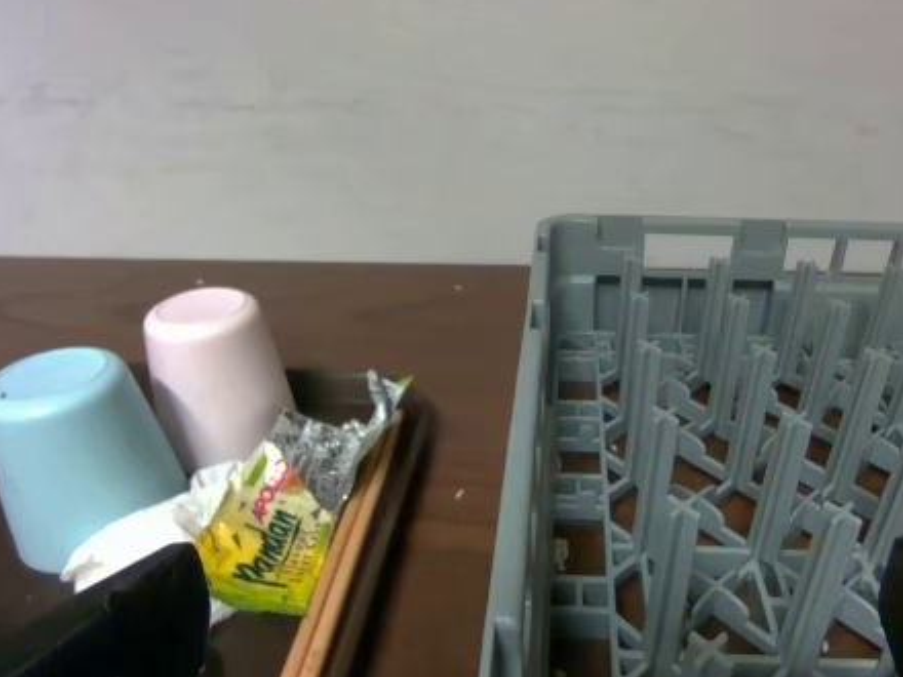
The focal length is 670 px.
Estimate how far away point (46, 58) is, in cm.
53.4
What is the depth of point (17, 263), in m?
0.604
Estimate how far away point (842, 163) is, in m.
0.563
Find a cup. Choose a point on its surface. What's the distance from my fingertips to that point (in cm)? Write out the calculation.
Where the fingertips would meet: pixel (542, 598), depth ≈ 9.5 cm
Cup: pixel (79, 450), depth ≈ 27.5 cm
Ahead = object depth − fingertip depth = 27.5 − 9.5 = 18.0 cm
Right of the fingertips ≈ -19.4 cm
Down from the fingertips ≈ 0.5 cm
Distance = √(ahead² + right² + down²) = √(18.0² + (-19.4)² + 0.5²) = 26.5 cm
